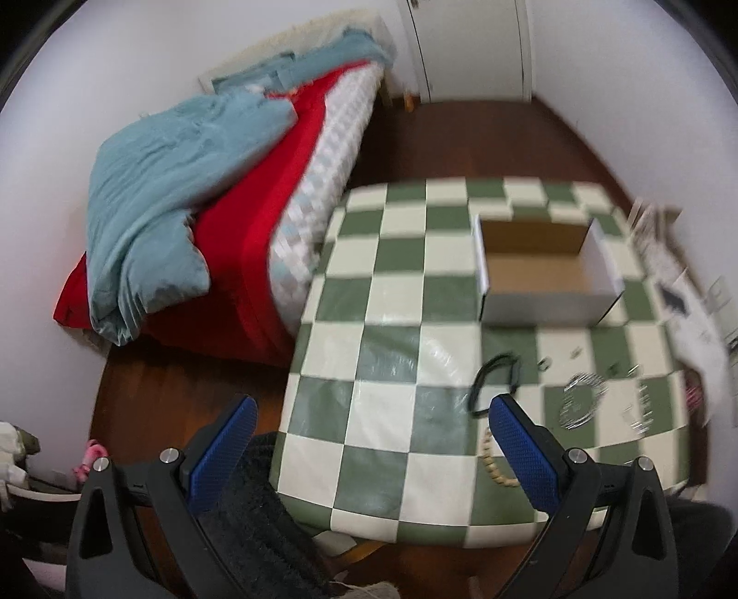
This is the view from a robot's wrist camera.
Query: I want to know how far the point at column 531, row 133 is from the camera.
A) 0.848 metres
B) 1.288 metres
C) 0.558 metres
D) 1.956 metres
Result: B) 1.288 metres
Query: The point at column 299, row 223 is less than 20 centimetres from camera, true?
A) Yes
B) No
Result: B) No
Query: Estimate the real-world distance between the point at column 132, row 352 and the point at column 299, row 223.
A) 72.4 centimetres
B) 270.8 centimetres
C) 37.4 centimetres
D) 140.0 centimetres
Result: D) 140.0 centimetres
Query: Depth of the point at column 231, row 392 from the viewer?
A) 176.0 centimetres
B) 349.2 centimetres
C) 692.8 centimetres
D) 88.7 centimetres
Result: D) 88.7 centimetres
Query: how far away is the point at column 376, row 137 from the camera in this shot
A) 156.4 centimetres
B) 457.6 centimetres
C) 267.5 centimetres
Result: A) 156.4 centimetres
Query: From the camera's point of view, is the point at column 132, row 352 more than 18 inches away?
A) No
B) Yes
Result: B) Yes
